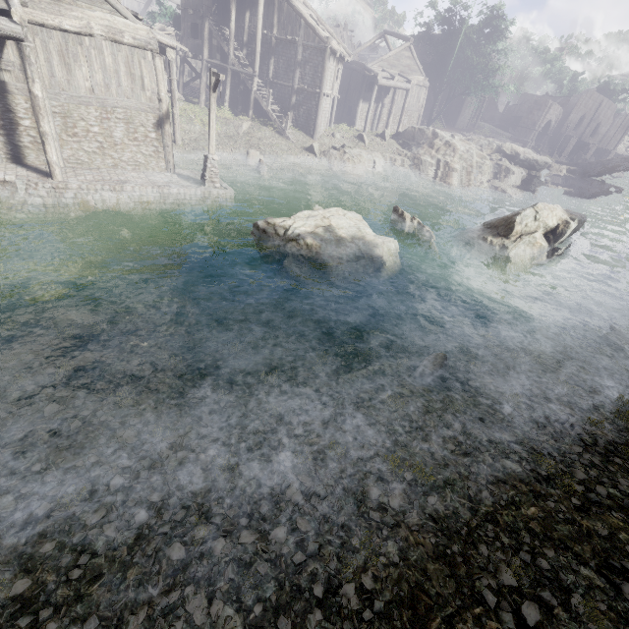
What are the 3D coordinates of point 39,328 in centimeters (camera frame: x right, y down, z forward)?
(-723, 38, 828)

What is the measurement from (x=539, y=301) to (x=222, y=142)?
909 inches

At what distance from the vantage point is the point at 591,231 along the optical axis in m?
26.3

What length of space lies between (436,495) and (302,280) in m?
8.66

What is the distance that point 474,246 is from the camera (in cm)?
1681

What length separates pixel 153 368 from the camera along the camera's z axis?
25.4ft

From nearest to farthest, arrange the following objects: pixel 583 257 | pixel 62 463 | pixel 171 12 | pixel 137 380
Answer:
pixel 62 463 < pixel 137 380 < pixel 583 257 < pixel 171 12

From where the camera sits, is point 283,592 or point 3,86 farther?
point 3,86

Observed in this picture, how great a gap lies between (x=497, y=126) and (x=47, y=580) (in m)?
74.7

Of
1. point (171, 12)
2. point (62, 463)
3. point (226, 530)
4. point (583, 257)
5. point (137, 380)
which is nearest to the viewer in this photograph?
point (226, 530)

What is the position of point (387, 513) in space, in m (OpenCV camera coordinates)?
(1.21, 3.30, 5.21)

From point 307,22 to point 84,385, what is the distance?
1180 inches

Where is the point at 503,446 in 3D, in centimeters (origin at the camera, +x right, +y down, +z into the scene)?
(401, 280, 667)

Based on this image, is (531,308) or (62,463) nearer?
(62,463)

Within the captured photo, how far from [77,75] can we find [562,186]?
5389 cm

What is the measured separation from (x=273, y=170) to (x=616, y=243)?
2656 centimetres

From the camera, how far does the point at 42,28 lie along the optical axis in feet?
40.0

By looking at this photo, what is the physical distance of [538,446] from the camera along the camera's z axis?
22.1ft

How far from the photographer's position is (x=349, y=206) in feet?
68.7

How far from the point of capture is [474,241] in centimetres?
1686

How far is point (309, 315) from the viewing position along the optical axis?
419 inches

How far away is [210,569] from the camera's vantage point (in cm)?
435

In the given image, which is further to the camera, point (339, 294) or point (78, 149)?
point (78, 149)
